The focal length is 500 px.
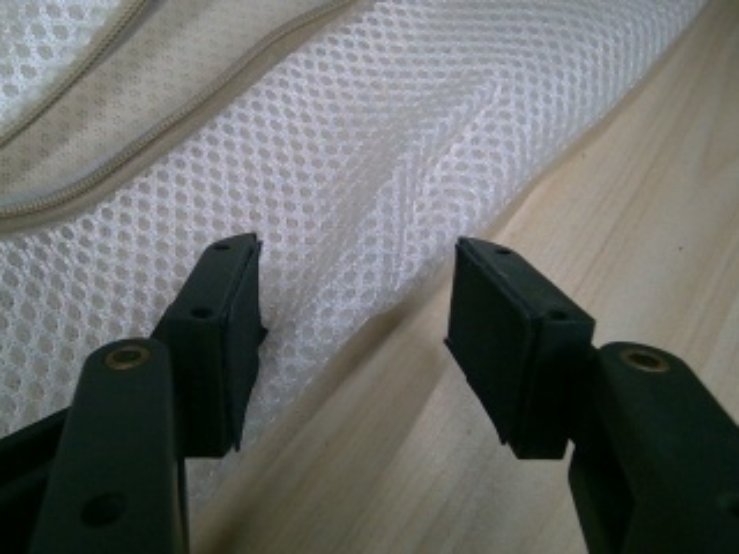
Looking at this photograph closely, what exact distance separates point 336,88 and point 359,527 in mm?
101

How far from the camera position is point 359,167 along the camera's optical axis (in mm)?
118

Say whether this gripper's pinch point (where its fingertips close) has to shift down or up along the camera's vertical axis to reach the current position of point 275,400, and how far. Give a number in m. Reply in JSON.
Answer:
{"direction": "down", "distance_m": 0.022}

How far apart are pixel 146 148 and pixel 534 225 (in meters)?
0.097

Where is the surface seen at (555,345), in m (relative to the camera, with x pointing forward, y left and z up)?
(0.073, -0.026, -0.010)

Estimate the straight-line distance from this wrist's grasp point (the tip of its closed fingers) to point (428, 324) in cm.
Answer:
1.7

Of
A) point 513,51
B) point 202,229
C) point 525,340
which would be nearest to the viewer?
point 525,340

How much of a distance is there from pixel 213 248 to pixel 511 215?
7.9 cm

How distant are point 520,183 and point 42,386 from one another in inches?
4.57

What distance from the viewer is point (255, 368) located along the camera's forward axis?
3.79 inches

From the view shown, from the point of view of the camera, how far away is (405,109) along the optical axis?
0.414ft

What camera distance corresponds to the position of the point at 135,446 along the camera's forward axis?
0.164 feet

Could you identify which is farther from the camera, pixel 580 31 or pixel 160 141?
pixel 580 31

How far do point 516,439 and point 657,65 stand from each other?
138 millimetres

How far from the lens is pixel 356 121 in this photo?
124mm

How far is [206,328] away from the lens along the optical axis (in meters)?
0.068

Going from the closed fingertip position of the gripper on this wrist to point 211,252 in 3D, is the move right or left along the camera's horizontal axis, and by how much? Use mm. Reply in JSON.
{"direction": "left", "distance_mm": 27}

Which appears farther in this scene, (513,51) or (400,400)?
(513,51)

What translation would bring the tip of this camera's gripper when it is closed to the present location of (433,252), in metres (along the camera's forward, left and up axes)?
(0.003, -0.015, 0.008)

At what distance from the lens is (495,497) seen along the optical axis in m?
0.109

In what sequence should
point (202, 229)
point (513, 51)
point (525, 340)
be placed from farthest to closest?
point (513, 51) > point (202, 229) > point (525, 340)

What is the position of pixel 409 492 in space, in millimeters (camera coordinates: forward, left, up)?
(105, -8, -45)

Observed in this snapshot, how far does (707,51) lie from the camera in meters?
0.169

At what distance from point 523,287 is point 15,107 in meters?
0.102

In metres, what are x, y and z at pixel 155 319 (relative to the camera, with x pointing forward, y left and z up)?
(0.097, 0.043, -0.009)

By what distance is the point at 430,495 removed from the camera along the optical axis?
10.6cm

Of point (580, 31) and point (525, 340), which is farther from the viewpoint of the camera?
point (580, 31)
